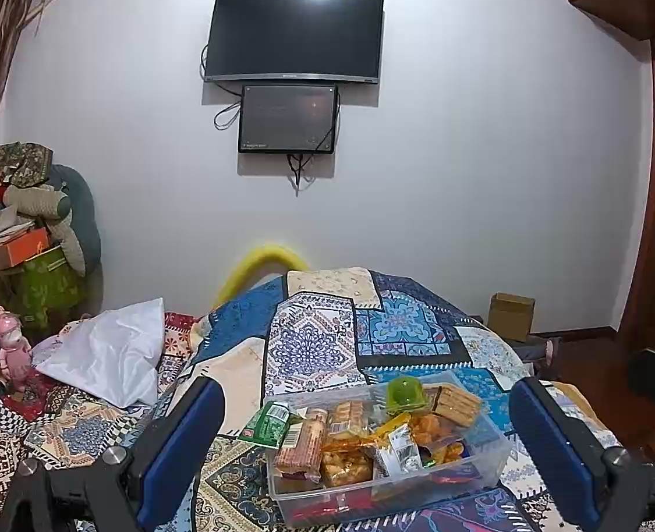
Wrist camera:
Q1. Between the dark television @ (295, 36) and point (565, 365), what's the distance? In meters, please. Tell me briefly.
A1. Looks like 2.14 m.

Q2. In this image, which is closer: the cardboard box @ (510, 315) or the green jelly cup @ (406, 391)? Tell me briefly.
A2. Going with the green jelly cup.

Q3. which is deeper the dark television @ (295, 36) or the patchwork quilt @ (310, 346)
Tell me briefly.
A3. The dark television, by depth.

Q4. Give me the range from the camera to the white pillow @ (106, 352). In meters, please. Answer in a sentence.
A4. The white pillow @ (106, 352) sits about 0.83 m away.

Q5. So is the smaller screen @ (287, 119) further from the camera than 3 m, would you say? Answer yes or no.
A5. no

